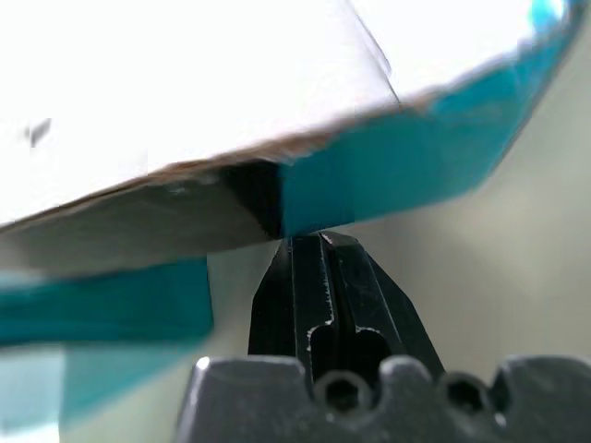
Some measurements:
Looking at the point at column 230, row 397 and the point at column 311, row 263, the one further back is the point at column 311, row 263.
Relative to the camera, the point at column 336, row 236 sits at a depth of 3 in.
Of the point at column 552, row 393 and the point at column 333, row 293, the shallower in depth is the point at column 552, row 393.
